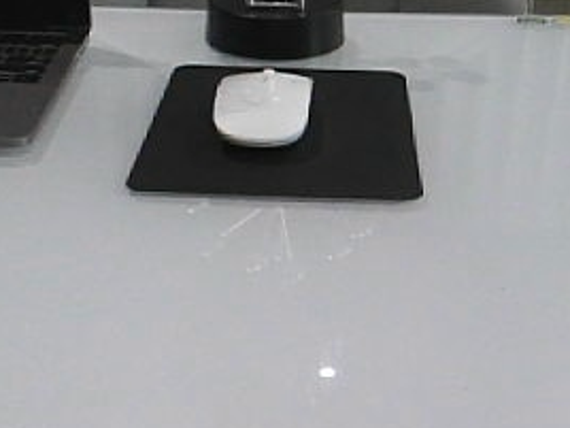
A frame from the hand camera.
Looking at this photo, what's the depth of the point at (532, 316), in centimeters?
Somewhere near 47 centimeters.
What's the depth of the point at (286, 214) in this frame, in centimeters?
Depth: 56 centimeters.
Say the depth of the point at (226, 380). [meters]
About 0.42 meters from the camera.
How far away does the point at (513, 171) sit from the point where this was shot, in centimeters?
About 61 centimeters from the camera.
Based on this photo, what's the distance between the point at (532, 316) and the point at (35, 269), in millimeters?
Close to 234 millimeters.
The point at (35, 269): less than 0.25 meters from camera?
No
